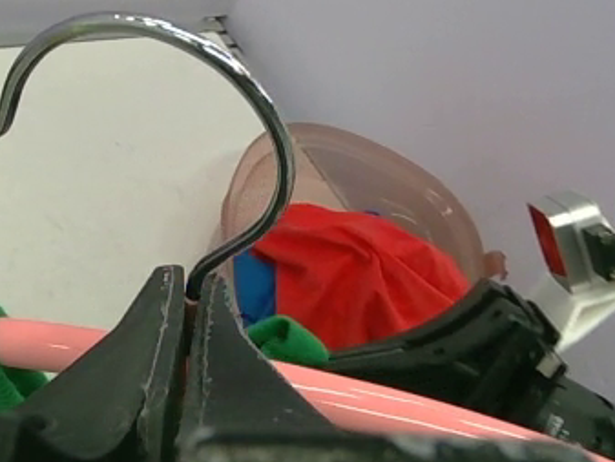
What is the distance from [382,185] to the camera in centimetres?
91.6

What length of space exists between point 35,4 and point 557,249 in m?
0.72

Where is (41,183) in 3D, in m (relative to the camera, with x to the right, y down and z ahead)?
(-0.283, -0.050, 0.735)

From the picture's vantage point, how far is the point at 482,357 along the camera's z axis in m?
0.35

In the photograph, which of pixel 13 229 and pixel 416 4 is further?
pixel 416 4

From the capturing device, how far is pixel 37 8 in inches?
33.12

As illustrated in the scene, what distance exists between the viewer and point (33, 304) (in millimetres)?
652

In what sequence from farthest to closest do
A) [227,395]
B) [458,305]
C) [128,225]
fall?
1. [128,225]
2. [458,305]
3. [227,395]

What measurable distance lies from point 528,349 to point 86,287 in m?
0.47

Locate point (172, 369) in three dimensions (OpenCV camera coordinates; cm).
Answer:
(-1.7, 1.8, 9.1)

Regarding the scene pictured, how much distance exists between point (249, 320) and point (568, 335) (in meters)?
0.40

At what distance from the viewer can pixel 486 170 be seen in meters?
0.89

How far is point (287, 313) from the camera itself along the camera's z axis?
695 mm

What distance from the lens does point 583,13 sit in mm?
782

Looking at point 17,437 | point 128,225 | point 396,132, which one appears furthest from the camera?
point 396,132

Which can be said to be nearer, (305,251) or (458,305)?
(458,305)

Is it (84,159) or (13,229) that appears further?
(84,159)

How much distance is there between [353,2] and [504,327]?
0.70 metres

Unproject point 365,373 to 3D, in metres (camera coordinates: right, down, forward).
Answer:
(0.028, 0.071, 0.366)

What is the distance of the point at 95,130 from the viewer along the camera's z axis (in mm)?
821

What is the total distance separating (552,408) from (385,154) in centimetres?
57.8

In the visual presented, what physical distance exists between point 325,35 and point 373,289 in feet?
1.54

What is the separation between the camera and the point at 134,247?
0.76 meters
